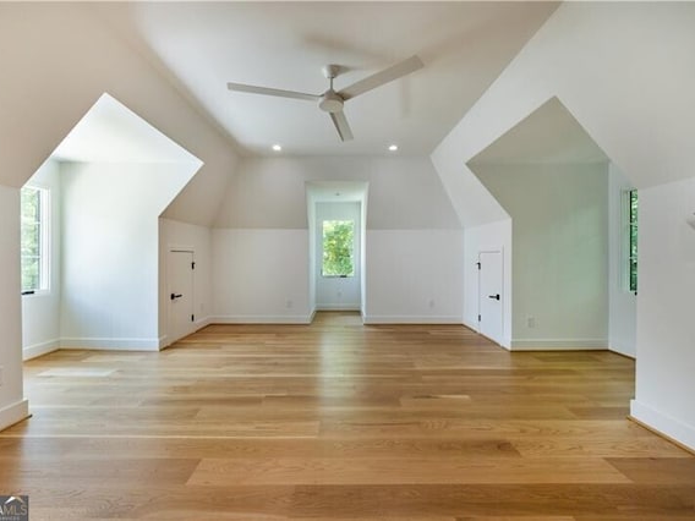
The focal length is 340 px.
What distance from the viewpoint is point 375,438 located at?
216cm

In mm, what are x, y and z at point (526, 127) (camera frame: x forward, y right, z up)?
(3082, 1620, 1201)

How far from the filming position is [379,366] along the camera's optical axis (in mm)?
3637

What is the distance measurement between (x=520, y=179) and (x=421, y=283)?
7.72ft

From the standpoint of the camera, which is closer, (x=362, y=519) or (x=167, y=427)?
(x=362, y=519)

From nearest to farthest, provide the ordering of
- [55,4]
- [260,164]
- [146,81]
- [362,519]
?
1. [362,519]
2. [55,4]
3. [146,81]
4. [260,164]

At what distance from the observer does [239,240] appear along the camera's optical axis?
5935mm

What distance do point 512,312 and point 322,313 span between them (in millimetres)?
4034

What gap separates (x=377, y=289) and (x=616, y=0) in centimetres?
463

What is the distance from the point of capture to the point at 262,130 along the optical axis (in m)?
3.97

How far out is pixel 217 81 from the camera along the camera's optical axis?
9.38ft

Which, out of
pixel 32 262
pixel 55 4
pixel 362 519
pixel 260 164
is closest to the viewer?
pixel 362 519

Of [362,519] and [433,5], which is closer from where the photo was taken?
[362,519]

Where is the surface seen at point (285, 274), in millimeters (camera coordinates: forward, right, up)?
(6011, -1106, -253)

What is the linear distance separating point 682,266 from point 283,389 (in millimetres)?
2983

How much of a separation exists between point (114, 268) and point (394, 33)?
4147 millimetres

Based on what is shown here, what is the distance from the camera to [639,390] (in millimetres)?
2425

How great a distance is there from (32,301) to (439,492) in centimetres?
475

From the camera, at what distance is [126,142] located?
3.49m

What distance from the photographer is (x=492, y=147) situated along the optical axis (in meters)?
3.60

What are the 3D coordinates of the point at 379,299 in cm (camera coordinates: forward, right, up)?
(591, 56, -67)

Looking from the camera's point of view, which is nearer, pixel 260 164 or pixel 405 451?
pixel 405 451

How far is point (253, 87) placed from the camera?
2.41 m
